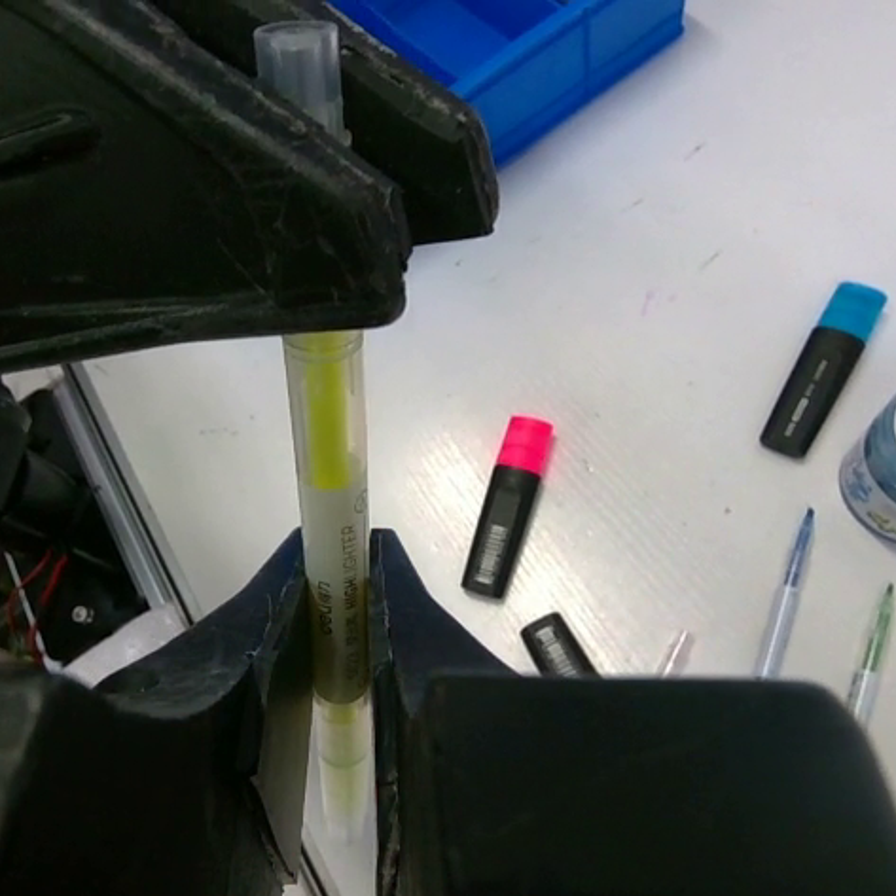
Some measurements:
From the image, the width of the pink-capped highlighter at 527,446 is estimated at 2.5 cm.
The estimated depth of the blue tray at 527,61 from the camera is 45.9 cm.
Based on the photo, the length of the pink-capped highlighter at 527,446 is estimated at 10.3 cm.
